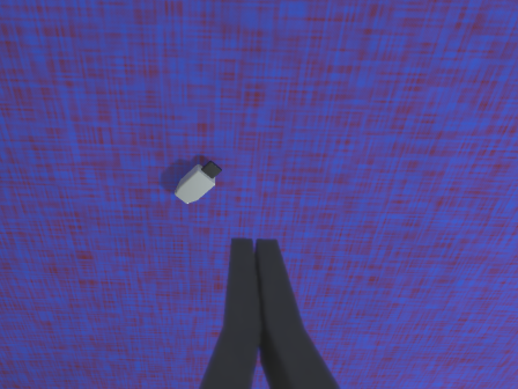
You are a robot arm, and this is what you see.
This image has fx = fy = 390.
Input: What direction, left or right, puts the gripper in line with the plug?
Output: Left.
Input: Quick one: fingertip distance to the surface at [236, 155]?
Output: 11.0 centimetres.
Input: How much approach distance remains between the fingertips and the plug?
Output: 9.9 centimetres.
